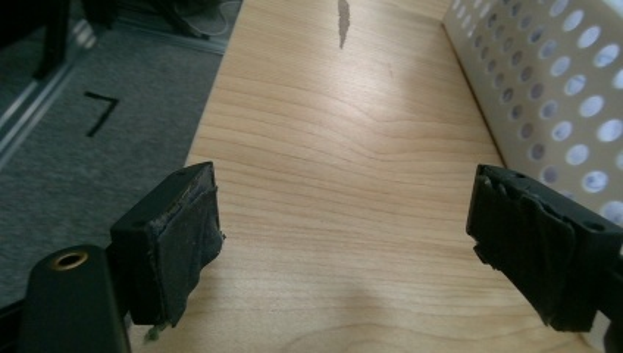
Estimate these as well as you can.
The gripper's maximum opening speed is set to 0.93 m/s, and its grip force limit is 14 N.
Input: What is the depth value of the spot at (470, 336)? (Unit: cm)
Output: ~11.9 centimeters
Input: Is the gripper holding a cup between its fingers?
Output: No, there is nothing between the gripper's fingers.
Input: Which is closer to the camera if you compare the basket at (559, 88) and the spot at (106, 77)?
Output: the basket at (559, 88)
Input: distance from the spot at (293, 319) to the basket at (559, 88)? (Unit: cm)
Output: ~16.3 centimeters
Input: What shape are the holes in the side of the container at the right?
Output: round
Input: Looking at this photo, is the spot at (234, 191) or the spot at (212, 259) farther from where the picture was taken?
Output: the spot at (234, 191)
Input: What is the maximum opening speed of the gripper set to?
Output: The gripper's maximum opening speed is set to 0.93 m/s.
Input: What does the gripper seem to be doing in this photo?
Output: hovering open over a table
